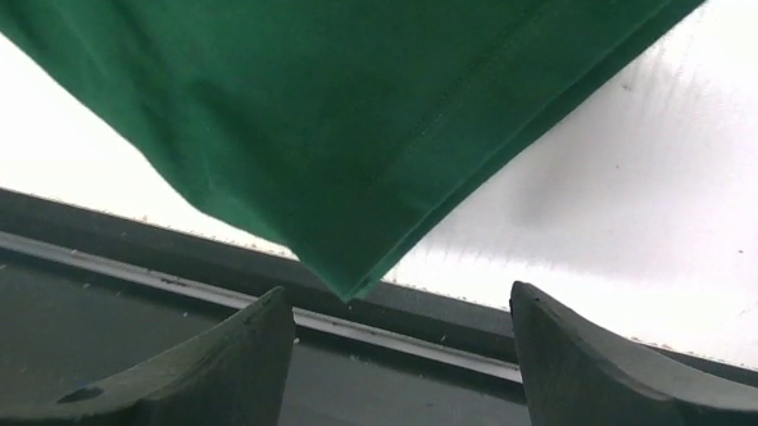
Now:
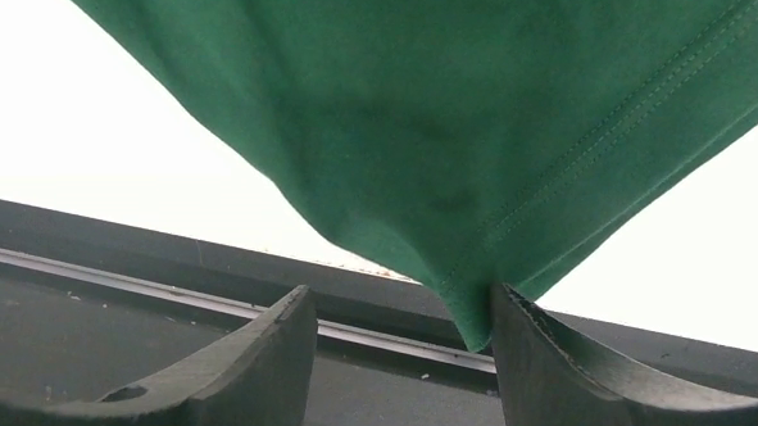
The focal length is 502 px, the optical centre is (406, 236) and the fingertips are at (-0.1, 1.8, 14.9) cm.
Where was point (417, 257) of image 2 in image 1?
[276, 224]
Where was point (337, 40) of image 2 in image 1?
[194, 19]
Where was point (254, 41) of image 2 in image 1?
[111, 16]
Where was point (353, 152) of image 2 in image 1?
[212, 126]
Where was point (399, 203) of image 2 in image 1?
[254, 174]
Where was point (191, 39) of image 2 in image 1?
[52, 11]
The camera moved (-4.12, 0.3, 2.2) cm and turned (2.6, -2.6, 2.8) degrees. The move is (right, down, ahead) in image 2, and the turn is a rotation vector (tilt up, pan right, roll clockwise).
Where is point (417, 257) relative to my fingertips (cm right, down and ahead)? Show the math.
Match in image 1: (276, 224)
Lens distortion: small
Corrected for the turn = (276, 224) rotated by (-2.6, 2.6, -2.8) degrees = (300, 253)
Parallax in x = 300 - 417 = -117 px
Pixels from centre = 300 - 406 = -106 px
Depth = (focal length * move right - pixels from centre * move ahead) / parallax = (502 * (-4.12) - (-106) * 2.2) / (-117) = (-2068.24 - (-233.2)) / (-117) = -1835.04 / (-117) = 15.7 cm
Right of the camera = (x - centre x) * depth / focal length = (417 - 406) * 15.7 / 502 = 0.3 cm
Down from the camera = (y - centre y) * depth / focal length = (257 - 236) * 15.7 / 502 = 0.7 cm
From the fingertips = (right, down, depth) - fingertips = (0.3, 0.7, 15.7) - (-0.1, 1.8, 14.9) = (0.4, -1.1, 0.8) cm
Between the fingers? maybe
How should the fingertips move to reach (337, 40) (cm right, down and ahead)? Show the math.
Match in image 1: (194, 19)
Lens distortion: small
Corrected for the turn = (194, 19) rotated by (-2.6, 2.6, -2.8) degrees = (214, 59)
Parallax in x = 214 - 337 = -123 px
Pixels from centre = 214 - 406 = -192 px
Depth = (focal length * move right - pixels from centre * move ahead) / parallax = (502 * (-4.12) - (-192) * 2.2) / (-123) = (-2068.24 - (-422.4)) / (-123) = -1645.84 / (-123) = 13.4 cm
Right of the camera = (x - centre x) * depth / focal length = (337 - 406) * 13.4 / 502 = -1.8 cm
Down from the camera = (y - centre y) * depth / focal length = (40 - 236) * 13.4 / 502 = -5.2 cm
From the fingertips = (right, down, depth) - fingertips = (-1.8, -5.2, 13.4) - (-0.1, 1.8, 14.9) = (-1.7, -7.0, -1.5) cm
Between the fingers? no
